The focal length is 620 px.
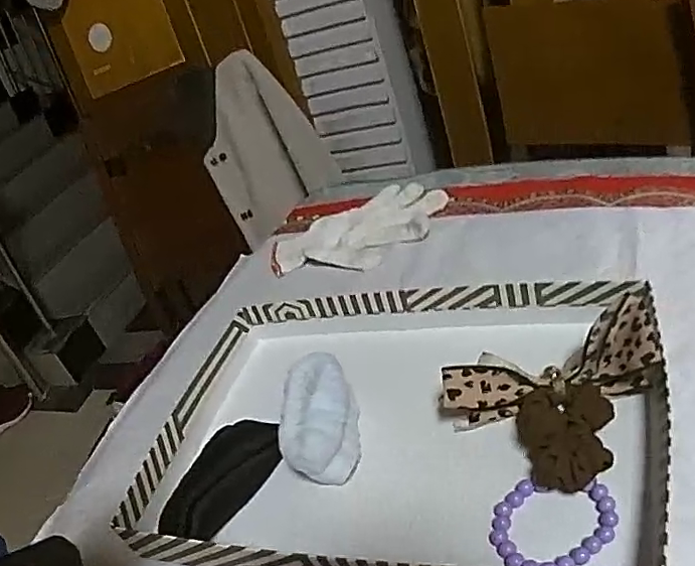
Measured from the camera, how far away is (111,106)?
124.5 cm

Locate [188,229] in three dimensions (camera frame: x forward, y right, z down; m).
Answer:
(1.262, -0.332, -0.121)

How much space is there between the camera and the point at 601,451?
0.299 m

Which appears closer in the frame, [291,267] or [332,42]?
[291,267]

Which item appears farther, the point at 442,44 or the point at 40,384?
the point at 40,384

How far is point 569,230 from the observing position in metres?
0.541

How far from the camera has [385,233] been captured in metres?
0.625

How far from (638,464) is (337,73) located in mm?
1067

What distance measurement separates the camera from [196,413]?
451 millimetres

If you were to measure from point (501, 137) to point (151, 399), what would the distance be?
36.13 inches

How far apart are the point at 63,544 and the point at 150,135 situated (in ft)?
3.742

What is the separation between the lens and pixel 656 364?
322 mm

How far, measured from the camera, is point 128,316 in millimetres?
2482

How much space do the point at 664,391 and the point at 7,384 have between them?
2.689 m

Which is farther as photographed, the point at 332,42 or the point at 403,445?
the point at 332,42

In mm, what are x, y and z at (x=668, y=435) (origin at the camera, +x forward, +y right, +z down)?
(274, 162, 73)

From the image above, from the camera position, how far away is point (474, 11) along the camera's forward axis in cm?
110.6
